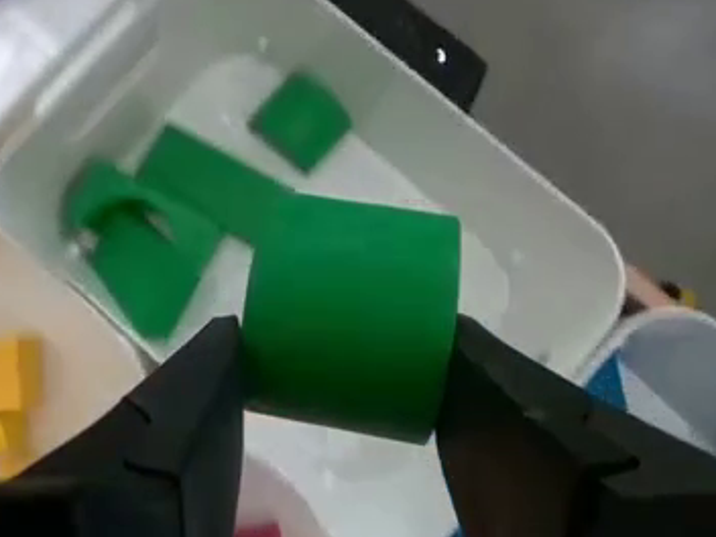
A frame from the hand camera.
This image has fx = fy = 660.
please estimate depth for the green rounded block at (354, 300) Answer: 9.3 cm
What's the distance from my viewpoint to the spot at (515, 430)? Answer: 7.5 cm
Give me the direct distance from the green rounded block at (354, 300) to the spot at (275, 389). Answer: 1.8 cm
